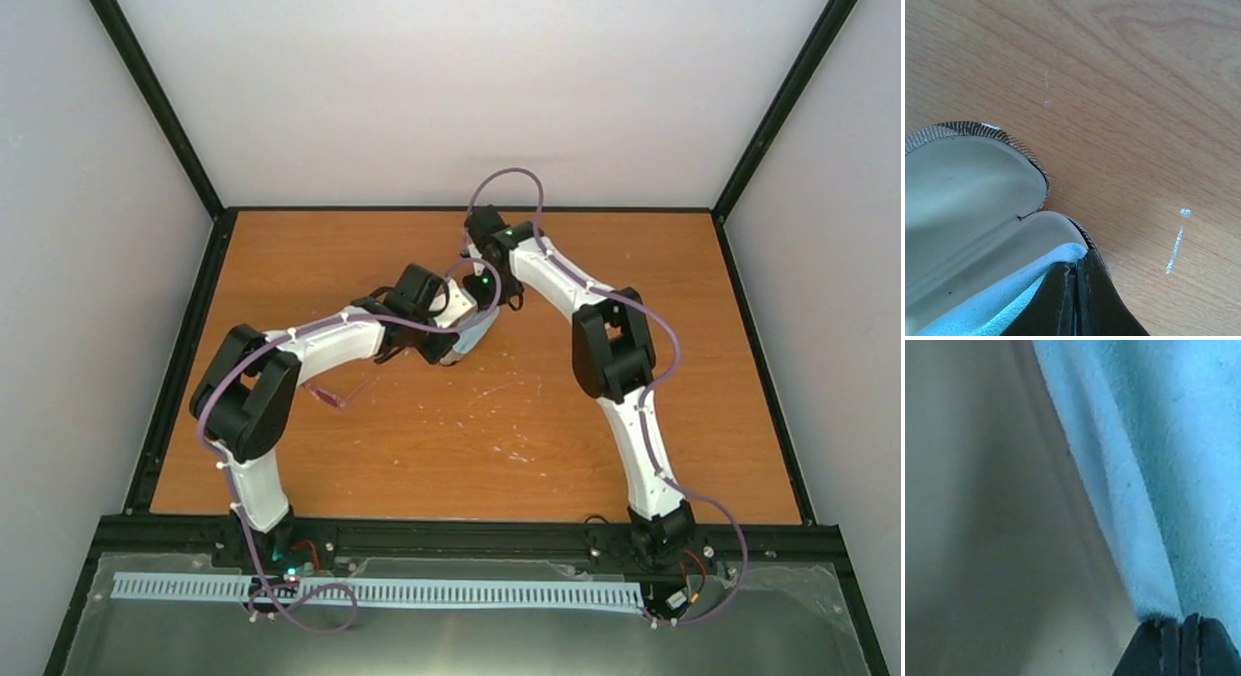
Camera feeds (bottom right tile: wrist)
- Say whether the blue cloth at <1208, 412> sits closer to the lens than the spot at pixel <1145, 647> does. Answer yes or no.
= No.
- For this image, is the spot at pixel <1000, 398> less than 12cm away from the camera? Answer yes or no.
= No.
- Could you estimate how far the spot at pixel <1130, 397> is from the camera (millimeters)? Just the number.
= 111
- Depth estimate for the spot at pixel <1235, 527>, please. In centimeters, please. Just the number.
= 10.8
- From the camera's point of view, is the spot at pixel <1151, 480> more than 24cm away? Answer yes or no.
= No.
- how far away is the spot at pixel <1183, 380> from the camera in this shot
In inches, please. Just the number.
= 4.3
